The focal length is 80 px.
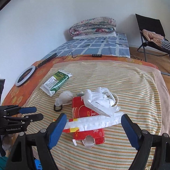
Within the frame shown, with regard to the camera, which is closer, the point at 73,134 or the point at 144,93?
the point at 73,134

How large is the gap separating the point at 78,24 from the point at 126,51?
0.904 m

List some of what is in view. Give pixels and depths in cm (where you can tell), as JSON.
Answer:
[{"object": "white wrapper", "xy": [92, 121], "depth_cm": 19.5}, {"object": "white ring light", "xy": [25, 75]}, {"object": "black chair", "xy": [150, 24]}]

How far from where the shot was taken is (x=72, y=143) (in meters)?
0.191

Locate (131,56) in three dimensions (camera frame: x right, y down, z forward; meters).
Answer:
(0.732, -0.475, 1.124)

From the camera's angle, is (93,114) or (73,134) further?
(93,114)

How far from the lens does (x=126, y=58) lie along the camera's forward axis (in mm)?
481

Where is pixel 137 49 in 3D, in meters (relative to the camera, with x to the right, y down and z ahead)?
(0.894, -0.642, 1.134)

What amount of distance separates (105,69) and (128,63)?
144 millimetres

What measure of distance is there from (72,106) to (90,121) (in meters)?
0.078

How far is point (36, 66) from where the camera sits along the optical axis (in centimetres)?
65.4

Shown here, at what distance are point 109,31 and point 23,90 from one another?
1258 millimetres

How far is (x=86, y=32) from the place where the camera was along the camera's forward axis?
1.107m

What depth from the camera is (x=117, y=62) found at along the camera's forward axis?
0.410 metres

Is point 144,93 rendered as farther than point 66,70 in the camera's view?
No

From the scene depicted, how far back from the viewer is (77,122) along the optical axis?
191mm

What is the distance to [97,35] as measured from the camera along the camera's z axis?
43.28 inches

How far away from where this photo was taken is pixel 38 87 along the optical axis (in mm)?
413
